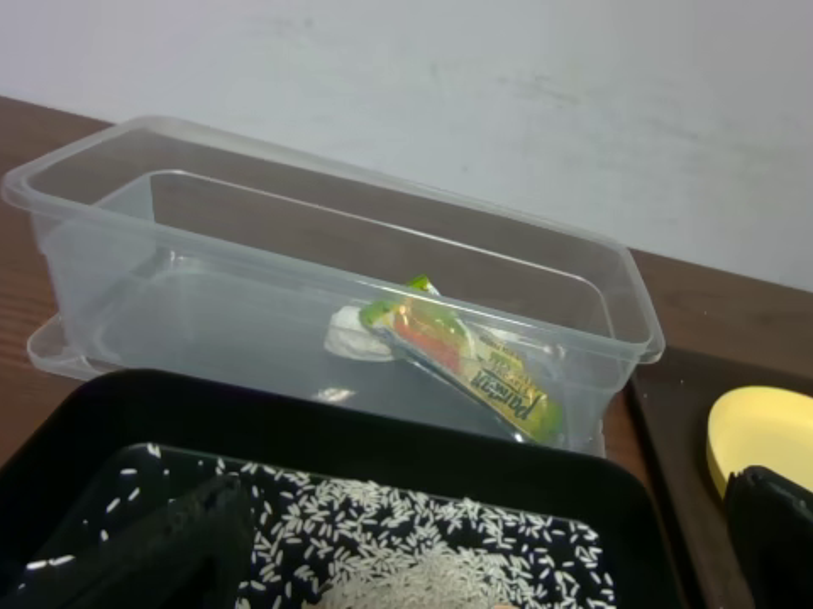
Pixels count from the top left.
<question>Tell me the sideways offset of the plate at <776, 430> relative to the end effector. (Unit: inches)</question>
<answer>8.5 inches right</answer>
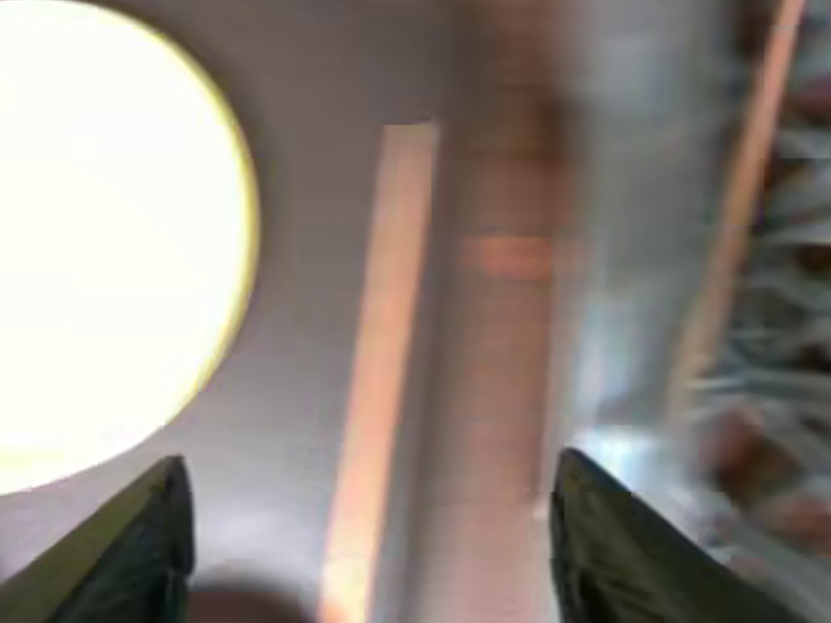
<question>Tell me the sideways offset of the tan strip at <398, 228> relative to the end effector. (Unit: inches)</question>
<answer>0.6 inches right</answer>
